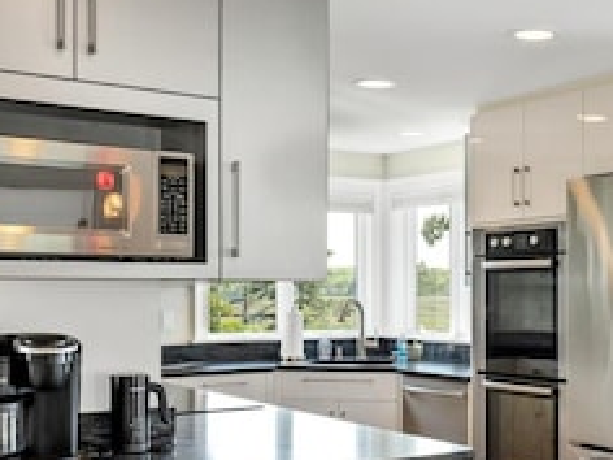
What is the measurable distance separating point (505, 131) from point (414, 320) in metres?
1.99

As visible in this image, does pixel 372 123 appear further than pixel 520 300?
Yes

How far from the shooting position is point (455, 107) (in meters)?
4.90

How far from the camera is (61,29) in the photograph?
2.51 m

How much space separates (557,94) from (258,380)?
7.47 ft

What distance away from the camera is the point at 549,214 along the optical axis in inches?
170

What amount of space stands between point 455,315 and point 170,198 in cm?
355

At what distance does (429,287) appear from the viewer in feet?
20.3

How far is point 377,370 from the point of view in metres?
5.37

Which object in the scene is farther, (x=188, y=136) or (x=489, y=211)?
(x=489, y=211)

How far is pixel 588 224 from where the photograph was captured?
13.0ft

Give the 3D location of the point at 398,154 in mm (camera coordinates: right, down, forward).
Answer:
(620, -494, 6514)

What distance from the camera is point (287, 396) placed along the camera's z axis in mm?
5473

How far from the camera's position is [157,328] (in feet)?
9.99

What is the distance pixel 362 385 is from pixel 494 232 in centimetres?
124

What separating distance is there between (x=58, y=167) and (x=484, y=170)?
8.75 feet

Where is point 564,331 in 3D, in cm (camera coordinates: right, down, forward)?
(113, 44, 417)

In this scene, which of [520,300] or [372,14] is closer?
[372,14]

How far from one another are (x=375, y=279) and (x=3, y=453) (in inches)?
168

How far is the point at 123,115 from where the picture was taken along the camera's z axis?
8.57 feet

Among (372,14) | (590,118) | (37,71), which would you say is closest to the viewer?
(37,71)

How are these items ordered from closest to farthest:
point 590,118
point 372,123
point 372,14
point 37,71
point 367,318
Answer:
point 37,71 < point 372,14 < point 590,118 < point 372,123 < point 367,318

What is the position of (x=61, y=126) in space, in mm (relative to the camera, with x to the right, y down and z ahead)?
(-575, -246, 2551)
